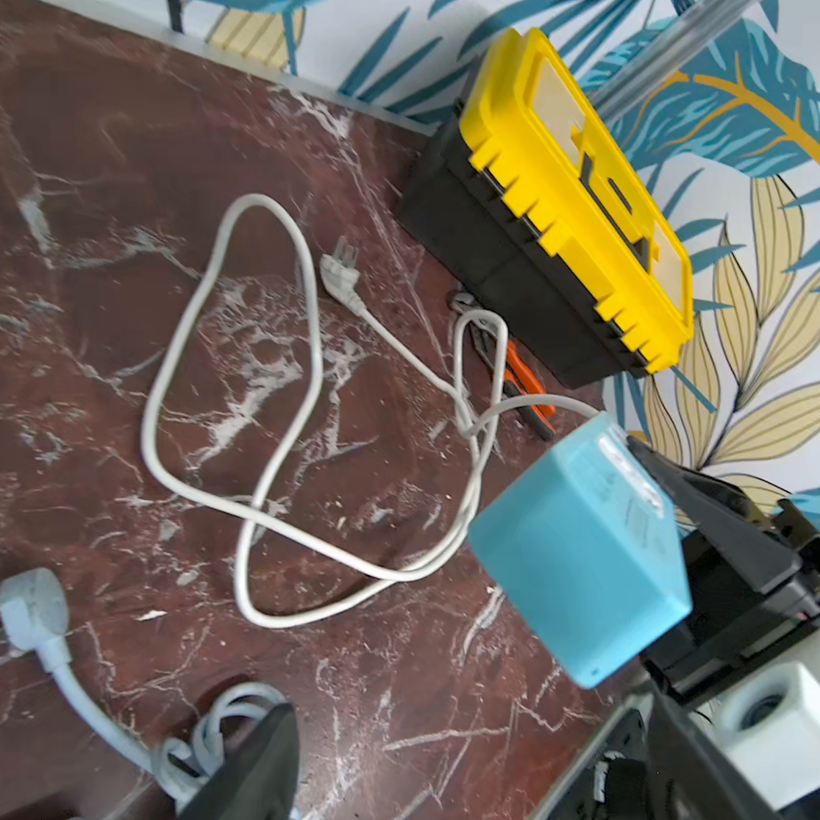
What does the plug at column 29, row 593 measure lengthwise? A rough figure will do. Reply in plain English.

Probably 5 centimeters.

